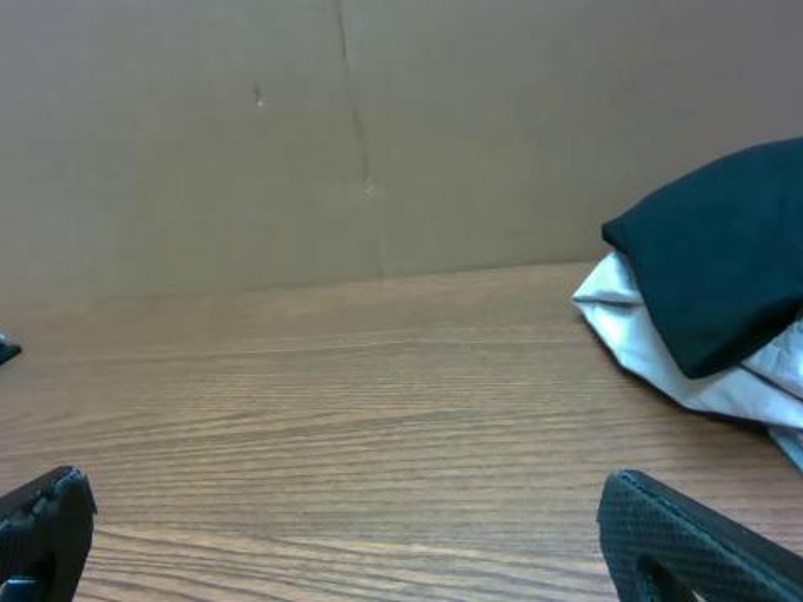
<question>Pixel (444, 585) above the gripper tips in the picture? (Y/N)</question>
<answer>N</answer>
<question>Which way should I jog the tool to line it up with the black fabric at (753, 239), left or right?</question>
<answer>right</answer>
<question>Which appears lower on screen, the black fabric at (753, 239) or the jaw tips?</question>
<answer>the jaw tips</answer>
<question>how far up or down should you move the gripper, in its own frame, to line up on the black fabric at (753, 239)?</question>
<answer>2.2 cm down</answer>
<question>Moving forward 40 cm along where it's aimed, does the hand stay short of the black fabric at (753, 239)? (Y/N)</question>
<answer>N</answer>
